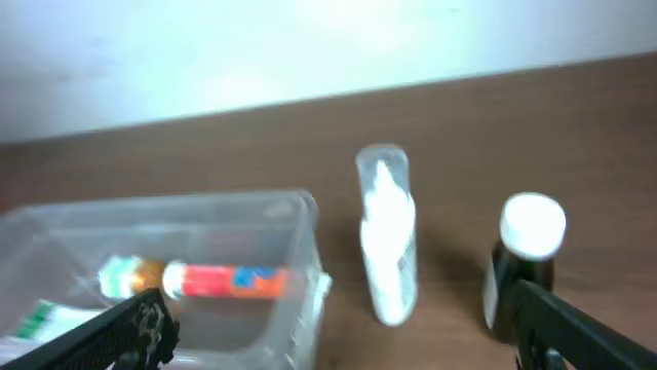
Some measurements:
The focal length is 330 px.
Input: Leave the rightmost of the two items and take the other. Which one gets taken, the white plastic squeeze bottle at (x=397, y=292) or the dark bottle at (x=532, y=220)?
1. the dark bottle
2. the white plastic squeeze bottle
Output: 2
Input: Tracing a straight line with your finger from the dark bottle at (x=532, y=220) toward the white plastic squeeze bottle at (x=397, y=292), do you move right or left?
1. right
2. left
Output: 2
